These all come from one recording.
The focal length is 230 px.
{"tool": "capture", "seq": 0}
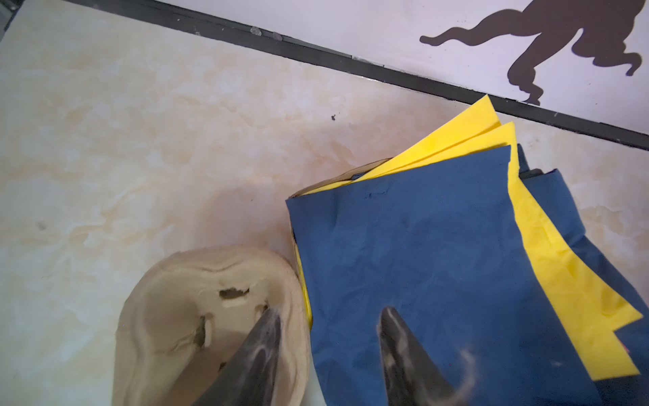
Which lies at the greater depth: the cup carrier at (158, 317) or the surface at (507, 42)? the surface at (507, 42)
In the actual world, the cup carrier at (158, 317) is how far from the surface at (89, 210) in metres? 0.132 m
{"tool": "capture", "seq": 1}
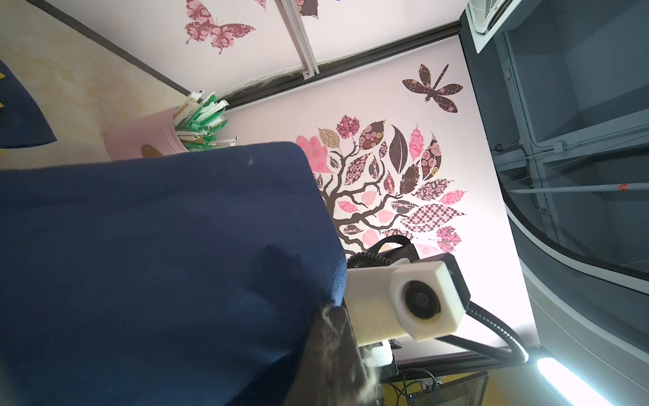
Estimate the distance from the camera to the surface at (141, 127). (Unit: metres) 0.447 m
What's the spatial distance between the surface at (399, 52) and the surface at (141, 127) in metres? 0.801 m
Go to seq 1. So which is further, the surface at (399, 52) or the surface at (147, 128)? the surface at (399, 52)
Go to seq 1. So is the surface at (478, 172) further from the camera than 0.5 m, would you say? yes
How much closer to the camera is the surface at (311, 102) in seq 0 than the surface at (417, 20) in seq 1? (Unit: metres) 0.483 m
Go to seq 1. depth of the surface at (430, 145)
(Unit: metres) 0.797 m
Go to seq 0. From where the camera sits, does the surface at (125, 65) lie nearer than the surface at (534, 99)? yes
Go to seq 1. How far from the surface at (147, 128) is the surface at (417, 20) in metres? 0.806 m
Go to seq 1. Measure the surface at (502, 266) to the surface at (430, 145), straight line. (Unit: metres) 0.443 m
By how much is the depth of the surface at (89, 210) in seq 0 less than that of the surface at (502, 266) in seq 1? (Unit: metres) 0.558 m
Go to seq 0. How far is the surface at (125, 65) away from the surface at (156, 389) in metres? 0.263 m
